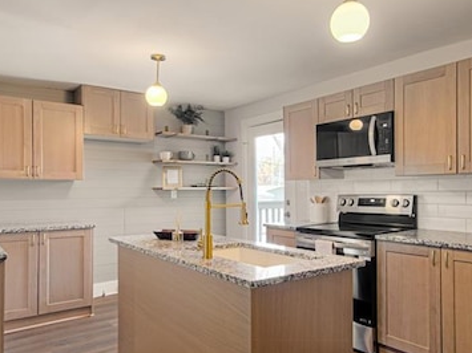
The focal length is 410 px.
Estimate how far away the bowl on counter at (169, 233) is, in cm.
267.6
